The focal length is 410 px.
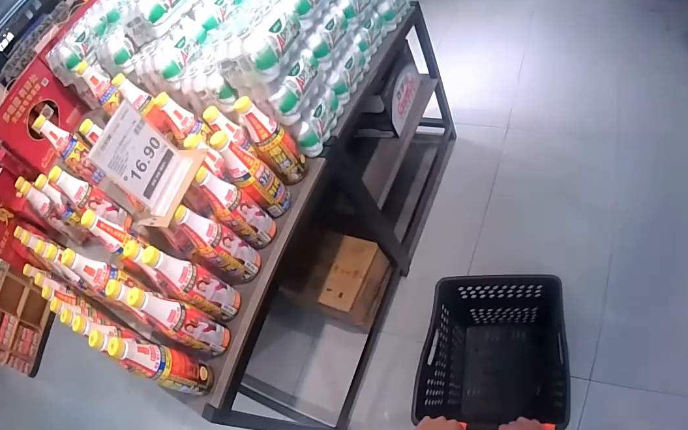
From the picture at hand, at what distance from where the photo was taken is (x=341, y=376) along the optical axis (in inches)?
61.04

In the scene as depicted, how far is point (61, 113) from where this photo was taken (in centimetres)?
122.3

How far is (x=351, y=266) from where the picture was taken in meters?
1.509

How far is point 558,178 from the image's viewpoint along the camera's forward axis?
67.07 inches

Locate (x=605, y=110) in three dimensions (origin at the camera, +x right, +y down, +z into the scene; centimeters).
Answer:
(135.1, -59.2, 175.9)

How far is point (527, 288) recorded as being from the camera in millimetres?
1144

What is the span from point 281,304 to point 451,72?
178.6 centimetres

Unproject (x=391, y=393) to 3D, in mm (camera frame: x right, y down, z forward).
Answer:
(174, 713, 1499)

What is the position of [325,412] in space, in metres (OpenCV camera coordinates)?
(-0.093, 0.775, 1.466)

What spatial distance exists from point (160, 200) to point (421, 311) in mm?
1224

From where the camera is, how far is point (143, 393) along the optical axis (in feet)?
6.136

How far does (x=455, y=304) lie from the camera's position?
1200 mm

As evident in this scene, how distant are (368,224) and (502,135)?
1000 millimetres

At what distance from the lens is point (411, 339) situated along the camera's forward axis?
63.22 inches

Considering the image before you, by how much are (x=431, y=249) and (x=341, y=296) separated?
1.876 feet

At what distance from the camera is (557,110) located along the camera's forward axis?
1909mm
